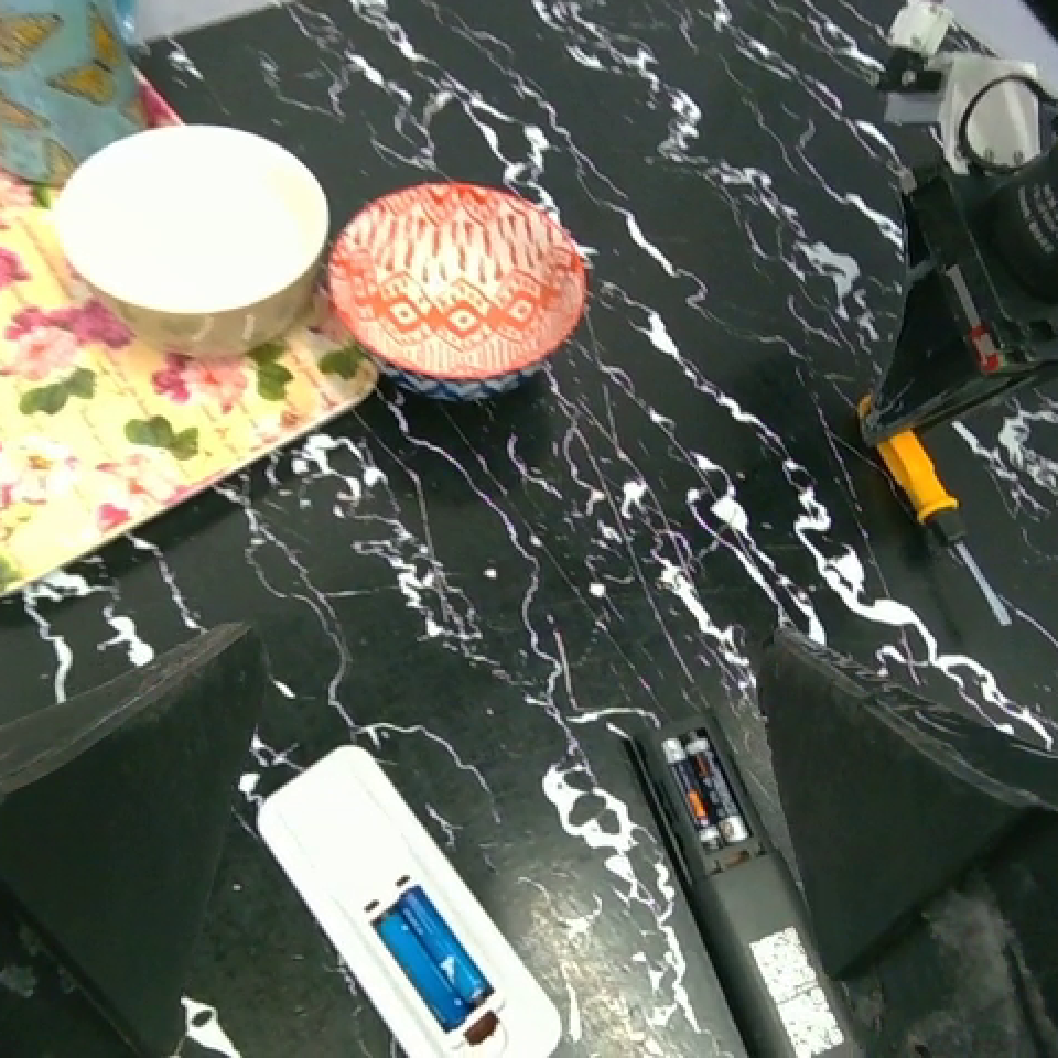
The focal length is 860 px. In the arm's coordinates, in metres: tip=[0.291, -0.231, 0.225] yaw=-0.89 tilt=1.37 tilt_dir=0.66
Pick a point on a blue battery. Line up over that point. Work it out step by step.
Blue battery: pixel (457, 968)
Where the gripper would land: (452, 846)
Gap right in the picture ~ 0.003 m
Gap up in the picture ~ -0.044 m
Picture right, in the arm's axes = (cos(yaw), sin(yaw)) = (cos(-0.89), sin(-0.89)) = (0.629, -0.777)
Picture up, in the arm's axes = (-sin(yaw), cos(yaw)) = (0.777, 0.629)
Move = gap right * picture right + gap up * picture up = 0.003 * (0.629, -0.777) + (-0.044) * (0.777, 0.629) = (-0.032, -0.030) m
New position = tip + move = (0.291, -0.231) + (-0.032, -0.030) = (0.259, -0.261) m
Length of the move = sqrt((-0.032)**2 + (-0.030)**2) = 0.044 m
Lined up before the move (within 0.02 m)? 0.044 >= 0.02, so no
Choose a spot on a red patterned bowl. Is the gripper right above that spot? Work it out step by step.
Red patterned bowl: pixel (457, 281)
Where the gripper would land: (452, 846)
Gap right in the picture ~ -0.010 m
Gap up in the picture ~ 0.275 m
Picture right, in the arm's axes = (cos(yaw), sin(yaw)) = (cos(-0.89), sin(-0.89)) = (0.629, -0.777)
Picture up, in the arm's axes = (-sin(yaw), cos(yaw)) = (0.777, 0.629)
Move = gap right * picture right + gap up * picture up = -0.010 * (0.629, -0.777) + 0.275 * (0.777, 0.629) = (0.207, 0.181) m
New position = tip + move = (0.291, -0.231) + (0.207, 0.181) = (0.498, -0.050) m
Length of the move = sqrt(0.207**2 + 0.181**2) = 0.275 m
Lined up (within 0.02 m)? 0.275 >= 0.02, so no
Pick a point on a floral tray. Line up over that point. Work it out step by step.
Floral tray: pixel (20, 430)
Where the gripper would land: (452, 846)
Gap right in the picture ~ -0.206 m
Gap up in the picture ~ 0.175 m
Picture right, in the arm's axes = (cos(yaw), sin(yaw)) = (cos(-0.89), sin(-0.89)) = (0.629, -0.777)
Picture up, in the arm's axes = (-sin(yaw), cos(yaw)) = (0.777, 0.629)
Move = gap right * picture right + gap up * picture up = -0.206 * (0.629, -0.777) + 0.175 * (0.777, 0.629) = (0.006, 0.270) m
New position = tip + move = (0.291, -0.231) + (0.006, 0.270) = (0.297, 0.039) m
Length of the move = sqrt(0.006**2 + 0.270**2) = 0.270 m
Lined up before the move (within 0.02 m)? 0.270 >= 0.02, so no
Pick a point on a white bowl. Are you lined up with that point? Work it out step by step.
White bowl: pixel (192, 225)
Where the gripper would land: (452, 846)
Gap right in the picture ~ -0.130 m
Gap up in the picture ~ 0.247 m
Picture right, in the arm's axes = (cos(yaw), sin(yaw)) = (cos(-0.89), sin(-0.89)) = (0.629, -0.777)
Picture up, in the arm's axes = (-sin(yaw), cos(yaw)) = (0.777, 0.629)
Move = gap right * picture right + gap up * picture up = -0.130 * (0.629, -0.777) + 0.247 * (0.777, 0.629) = (0.110, 0.256) m
New position = tip + move = (0.291, -0.231) + (0.110, 0.256) = (0.401, 0.025) m
Length of the move = sqrt(0.110**2 + 0.256**2) = 0.279 m
Lined up (within 0.02 m)? 0.279 >= 0.02, so no
